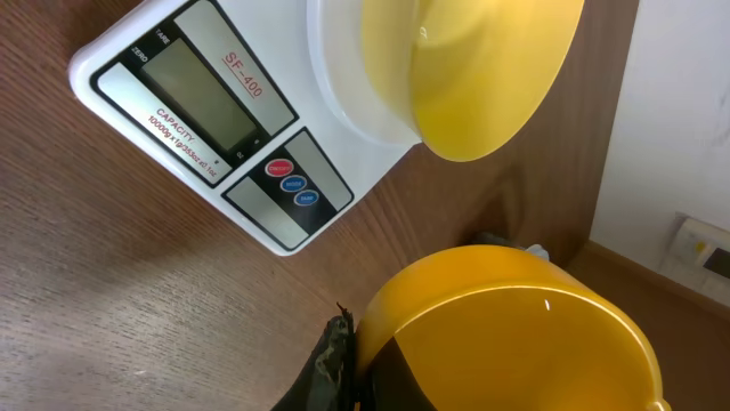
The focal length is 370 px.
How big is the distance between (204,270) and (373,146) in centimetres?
12.6

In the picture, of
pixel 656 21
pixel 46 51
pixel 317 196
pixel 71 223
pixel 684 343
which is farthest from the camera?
pixel 684 343

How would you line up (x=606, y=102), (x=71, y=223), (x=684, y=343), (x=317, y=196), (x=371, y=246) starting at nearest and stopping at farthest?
(x=71, y=223)
(x=317, y=196)
(x=371, y=246)
(x=606, y=102)
(x=684, y=343)

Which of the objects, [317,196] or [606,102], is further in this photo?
[606,102]

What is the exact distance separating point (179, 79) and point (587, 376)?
6.78 inches

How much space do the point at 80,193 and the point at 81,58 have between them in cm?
6.2

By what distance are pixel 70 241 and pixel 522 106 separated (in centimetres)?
23.5

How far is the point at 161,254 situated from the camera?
0.198m

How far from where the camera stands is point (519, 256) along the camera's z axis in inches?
3.57

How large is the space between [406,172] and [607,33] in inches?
12.53

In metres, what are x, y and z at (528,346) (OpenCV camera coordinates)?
(0.044, 0.038, 0.100)

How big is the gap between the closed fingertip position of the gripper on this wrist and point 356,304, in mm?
257

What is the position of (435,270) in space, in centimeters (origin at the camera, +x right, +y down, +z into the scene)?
(1.7, 1.5, 9.0)

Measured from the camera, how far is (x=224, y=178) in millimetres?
183

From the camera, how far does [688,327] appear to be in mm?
759

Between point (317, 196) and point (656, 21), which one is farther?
point (656, 21)

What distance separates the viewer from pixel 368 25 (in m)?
0.154

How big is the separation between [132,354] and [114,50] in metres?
0.173

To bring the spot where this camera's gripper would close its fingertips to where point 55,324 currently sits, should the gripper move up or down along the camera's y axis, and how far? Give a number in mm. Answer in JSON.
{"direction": "down", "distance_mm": 25}

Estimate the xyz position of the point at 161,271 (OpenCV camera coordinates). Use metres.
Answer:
(-0.112, 0.036, 0.203)

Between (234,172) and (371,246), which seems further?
(371,246)

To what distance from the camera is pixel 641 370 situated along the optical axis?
0.090 m

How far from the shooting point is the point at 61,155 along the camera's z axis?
0.150 m

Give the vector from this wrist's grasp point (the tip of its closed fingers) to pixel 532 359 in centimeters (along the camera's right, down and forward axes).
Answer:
(4.7, 0.8, 0.6)

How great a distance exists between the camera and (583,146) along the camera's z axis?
54.4 centimetres

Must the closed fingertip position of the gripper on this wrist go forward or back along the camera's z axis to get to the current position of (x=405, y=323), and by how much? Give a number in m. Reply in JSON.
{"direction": "back", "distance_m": 0.020}

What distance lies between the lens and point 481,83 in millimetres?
214
